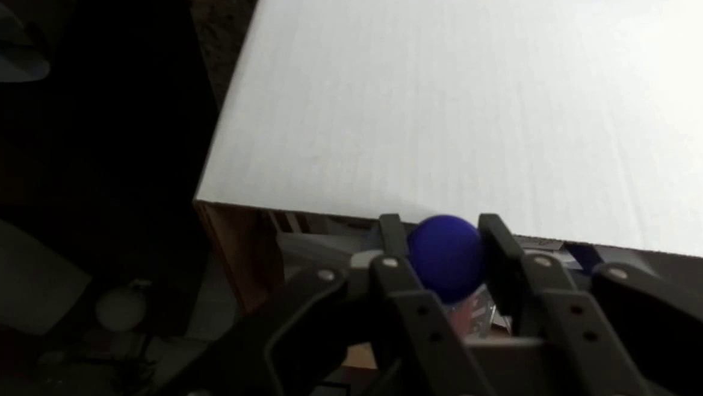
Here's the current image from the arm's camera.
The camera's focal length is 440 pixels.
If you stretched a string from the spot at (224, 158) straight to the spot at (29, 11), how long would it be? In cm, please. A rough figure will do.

149 centimetres

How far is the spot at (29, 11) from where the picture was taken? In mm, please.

1290 millimetres

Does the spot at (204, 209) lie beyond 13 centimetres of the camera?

Yes

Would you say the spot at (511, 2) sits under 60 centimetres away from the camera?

Yes

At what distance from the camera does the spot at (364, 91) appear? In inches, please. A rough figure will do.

8 inches

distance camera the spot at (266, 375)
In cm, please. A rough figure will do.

9 centimetres

